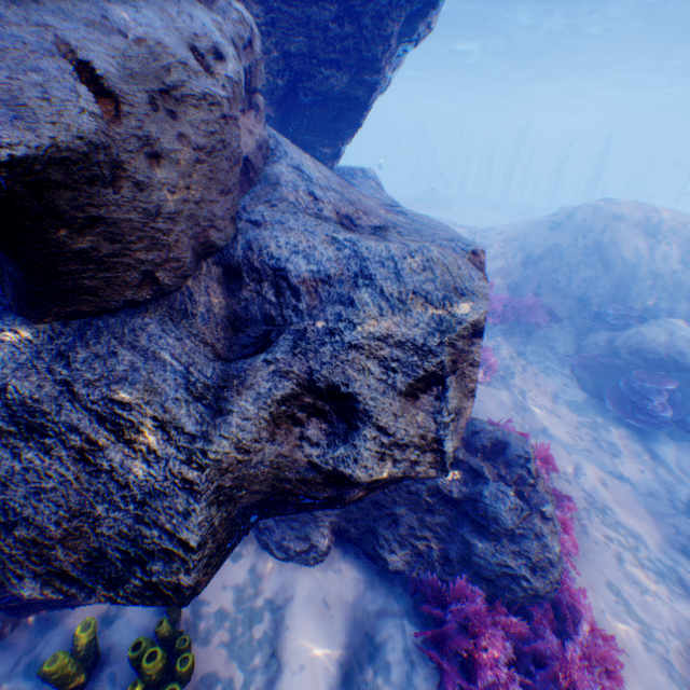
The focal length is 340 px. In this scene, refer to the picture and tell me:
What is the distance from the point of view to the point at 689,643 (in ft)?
13.0

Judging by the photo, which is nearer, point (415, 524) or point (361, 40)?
point (415, 524)

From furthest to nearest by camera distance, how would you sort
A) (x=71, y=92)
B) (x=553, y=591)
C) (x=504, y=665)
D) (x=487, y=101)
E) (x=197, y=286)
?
1. (x=487, y=101)
2. (x=553, y=591)
3. (x=504, y=665)
4. (x=197, y=286)
5. (x=71, y=92)

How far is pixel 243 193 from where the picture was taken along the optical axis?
3707 millimetres

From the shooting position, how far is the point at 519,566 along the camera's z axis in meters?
3.40

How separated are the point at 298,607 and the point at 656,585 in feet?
15.3

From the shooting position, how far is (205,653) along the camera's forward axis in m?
3.02

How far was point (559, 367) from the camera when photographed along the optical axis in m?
8.95

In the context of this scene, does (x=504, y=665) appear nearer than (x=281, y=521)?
Yes

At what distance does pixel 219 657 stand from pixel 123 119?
4.06 metres

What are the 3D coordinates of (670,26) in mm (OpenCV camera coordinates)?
(20463, -20056, 21719)

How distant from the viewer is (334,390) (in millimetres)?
2271

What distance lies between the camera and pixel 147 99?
1.84 metres

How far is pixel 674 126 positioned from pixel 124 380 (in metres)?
88.8

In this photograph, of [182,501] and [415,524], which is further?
[415,524]

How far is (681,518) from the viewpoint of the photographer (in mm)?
5602

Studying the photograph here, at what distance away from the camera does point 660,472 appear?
6391 mm

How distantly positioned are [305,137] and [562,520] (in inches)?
283

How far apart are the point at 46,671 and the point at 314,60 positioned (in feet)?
22.2

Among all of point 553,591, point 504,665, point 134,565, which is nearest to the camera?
point 134,565

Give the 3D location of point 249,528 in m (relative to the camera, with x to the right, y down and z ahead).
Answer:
(-0.67, 1.29, 2.42)

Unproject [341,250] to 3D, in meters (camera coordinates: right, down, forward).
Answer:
(-0.03, -0.73, 2.69)

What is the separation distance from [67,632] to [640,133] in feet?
336
